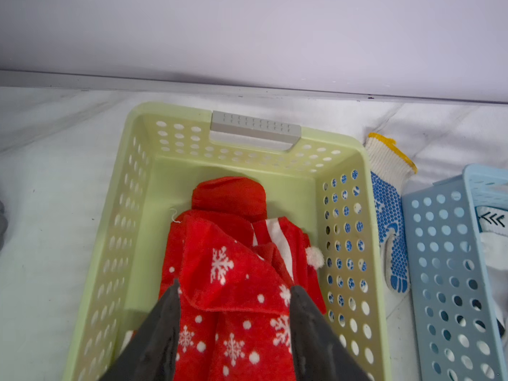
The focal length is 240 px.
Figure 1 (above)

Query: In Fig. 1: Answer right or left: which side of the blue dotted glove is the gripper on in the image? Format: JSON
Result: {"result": "left"}
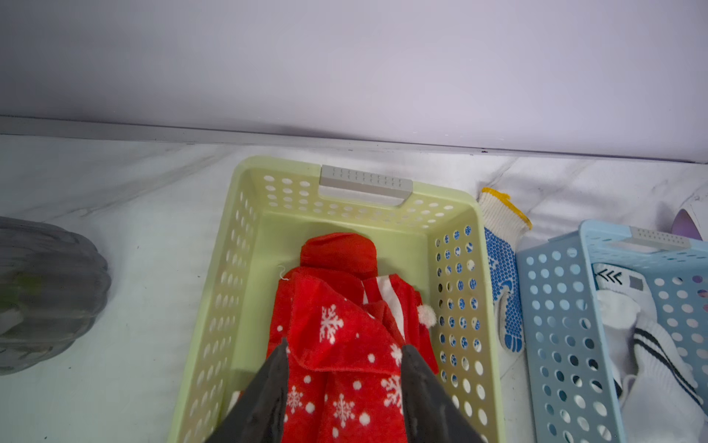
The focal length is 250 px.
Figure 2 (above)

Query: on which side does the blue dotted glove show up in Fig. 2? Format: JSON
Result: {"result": "right"}
